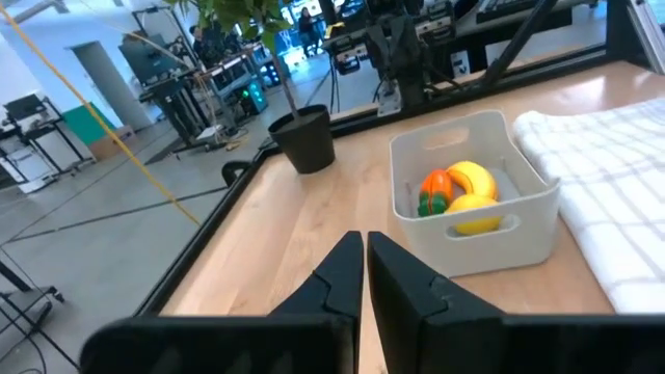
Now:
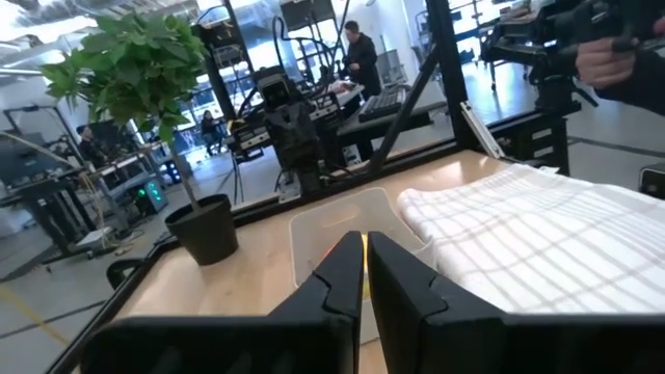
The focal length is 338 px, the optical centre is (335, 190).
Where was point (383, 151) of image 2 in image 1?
[505, 61]
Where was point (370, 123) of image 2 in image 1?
[490, 23]
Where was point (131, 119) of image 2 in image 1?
[236, 24]
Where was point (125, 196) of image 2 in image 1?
[231, 97]
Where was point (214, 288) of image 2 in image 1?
[312, 197]
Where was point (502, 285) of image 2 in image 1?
[641, 244]
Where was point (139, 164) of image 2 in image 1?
[243, 65]
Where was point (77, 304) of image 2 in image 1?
[200, 189]
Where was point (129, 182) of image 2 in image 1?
[234, 83]
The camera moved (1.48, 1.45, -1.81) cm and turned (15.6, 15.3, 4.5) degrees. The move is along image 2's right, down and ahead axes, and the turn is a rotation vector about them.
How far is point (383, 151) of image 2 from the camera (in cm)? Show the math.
In image 1: (505, 61)
Lens distortion: small
Corrected for the turn = (505, 61) rotated by (-15.6, -15.3, -4.5) degrees = (391, 158)
Disparity in x = 391 - 383 = 8 px, too small to triangulate
Estimated depth: about 74.7 cm
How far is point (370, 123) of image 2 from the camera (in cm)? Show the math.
In image 1: (490, 23)
Lens distortion: small
Corrected for the turn = (490, 23) rotated by (-15.6, -15.3, -4.5) degrees = (374, 128)
Disparity in y = 128 - 123 = 5 px, too small to triangulate
Estimated depth: about 105.9 cm
